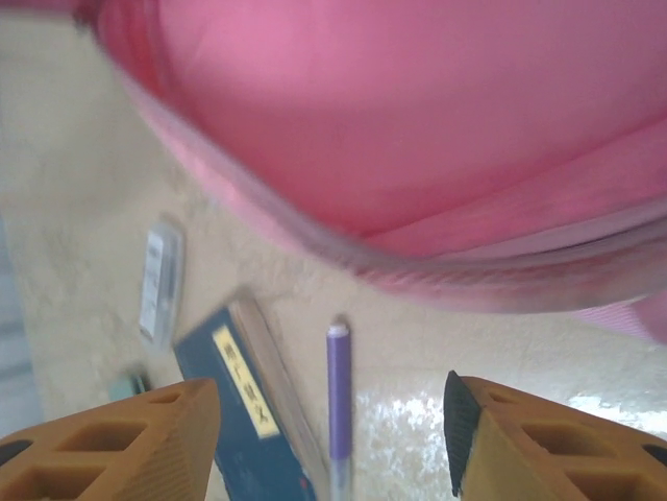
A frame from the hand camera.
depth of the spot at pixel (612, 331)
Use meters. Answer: 0.198 m
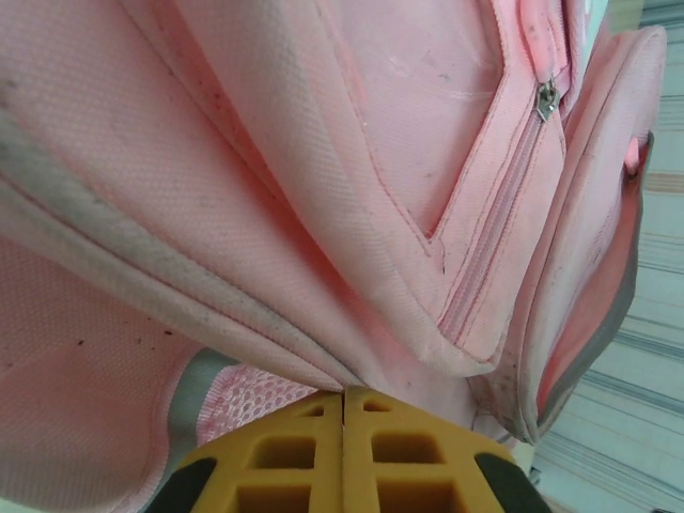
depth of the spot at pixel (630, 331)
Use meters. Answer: 0.596 m
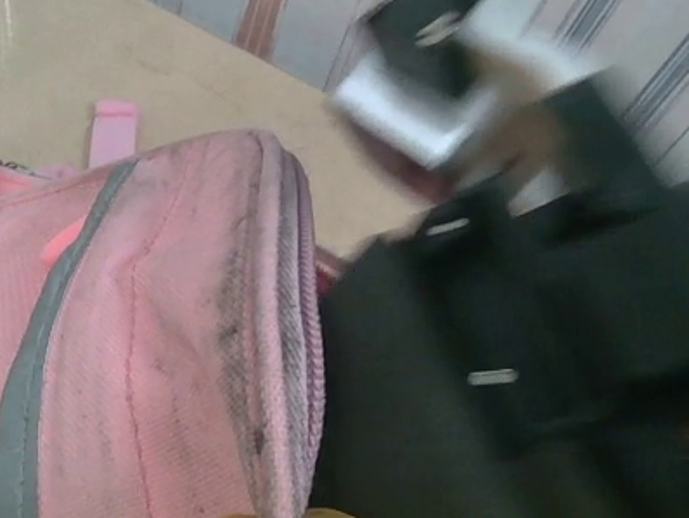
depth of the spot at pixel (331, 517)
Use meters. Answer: 0.086 m
